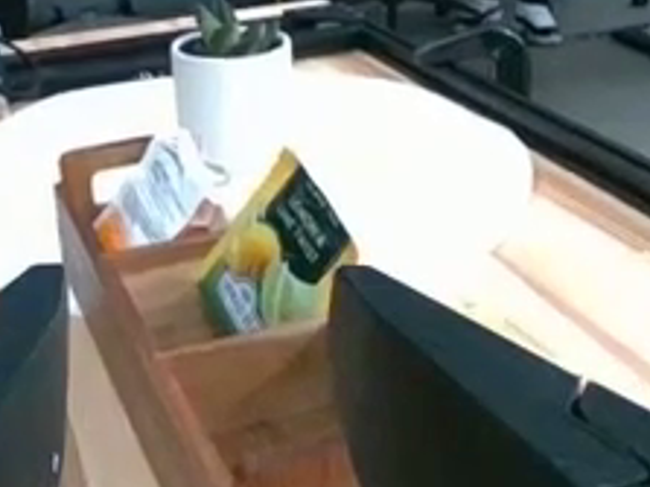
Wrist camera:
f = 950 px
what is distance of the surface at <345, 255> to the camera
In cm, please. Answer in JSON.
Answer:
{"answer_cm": 35.7}
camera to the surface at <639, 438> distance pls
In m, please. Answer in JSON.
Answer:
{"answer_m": 0.072}
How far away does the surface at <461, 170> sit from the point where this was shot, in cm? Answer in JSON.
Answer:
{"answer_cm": 58.4}
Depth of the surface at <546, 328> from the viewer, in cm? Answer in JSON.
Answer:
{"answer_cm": 44.3}
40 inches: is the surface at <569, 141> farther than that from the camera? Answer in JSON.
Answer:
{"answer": false}
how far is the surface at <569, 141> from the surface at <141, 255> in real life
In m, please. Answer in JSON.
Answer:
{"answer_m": 0.309}
